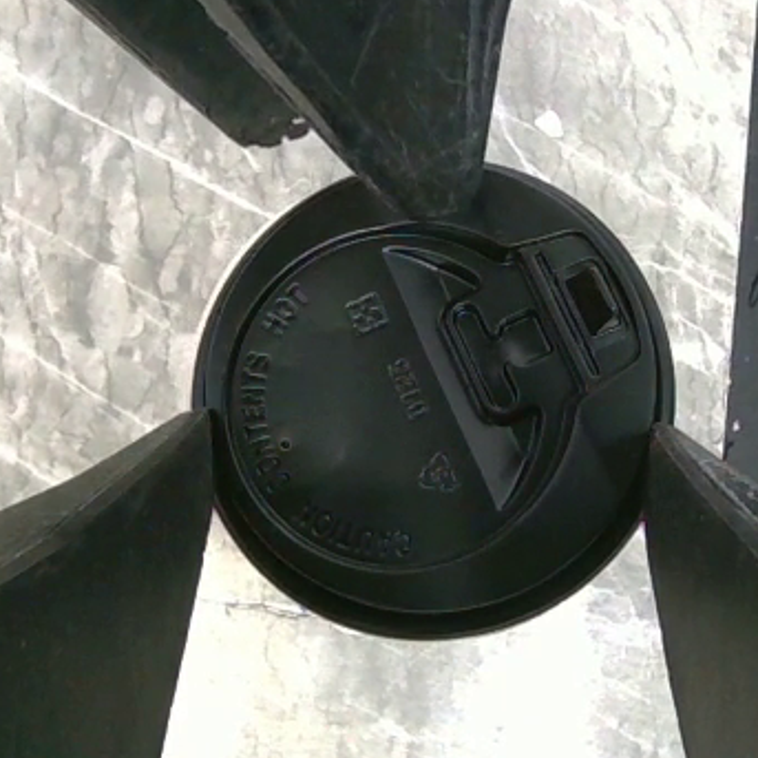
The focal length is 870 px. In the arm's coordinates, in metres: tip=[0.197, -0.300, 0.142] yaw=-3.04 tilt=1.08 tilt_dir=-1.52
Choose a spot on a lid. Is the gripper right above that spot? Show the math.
Lid: at (438, 396)
Spot straight below the gripper: (433, 444)
Error right in the picture ≈ 0.001 m
Error up in the picture ≈ 0.008 m
Picture right, in the arm's axes = (cos(yaw), sin(yaw)) = (cos(-3.04), sin(-3.04)) = (-0.995, -0.101)
Picture up, in the arm's axes = (-sin(yaw), cos(yaw)) = (0.101, -0.995)
Move = error right × picture right + error up × picture up = 0.001 × (-0.995, -0.101) + 0.008 × (0.101, -0.995) = (0.000, -0.008) m
Target = tip + move = (0.197, -0.300) + (0.000, -0.008) = (0.197, -0.308) m
Distance to move = √(0.000² + (-0.008)²) = 0.008 m
Lined up (within 0.02 m)? 0.008 < 0.02, so yes
